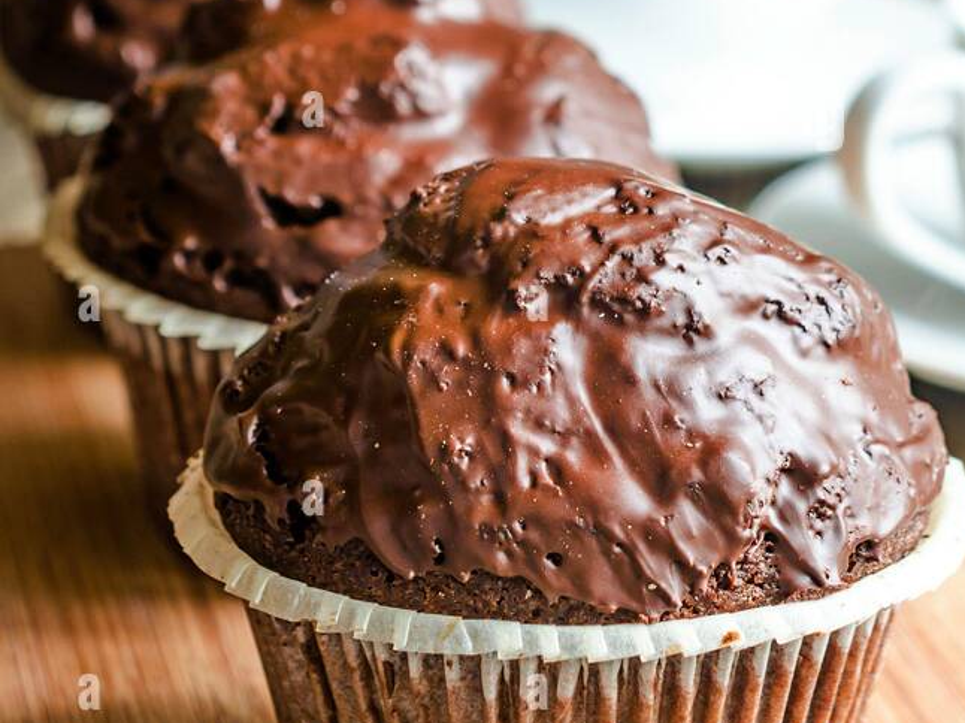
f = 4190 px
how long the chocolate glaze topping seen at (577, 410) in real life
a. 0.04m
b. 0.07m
b
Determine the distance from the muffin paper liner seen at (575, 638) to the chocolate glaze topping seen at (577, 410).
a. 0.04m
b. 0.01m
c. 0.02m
c
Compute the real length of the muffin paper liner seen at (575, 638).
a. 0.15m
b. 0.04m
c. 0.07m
c
